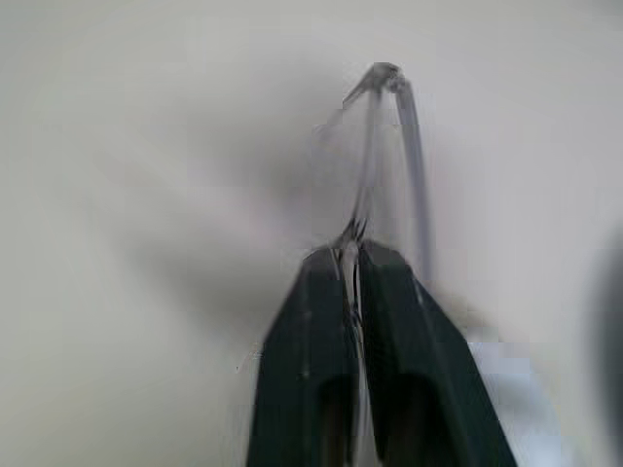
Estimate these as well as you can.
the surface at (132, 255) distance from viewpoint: 5 inches
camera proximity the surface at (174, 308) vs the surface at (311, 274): the surface at (311, 274)
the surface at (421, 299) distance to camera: 3 inches
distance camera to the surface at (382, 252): 3 inches
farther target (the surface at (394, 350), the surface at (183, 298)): the surface at (183, 298)
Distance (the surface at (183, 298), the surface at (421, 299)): 3 inches
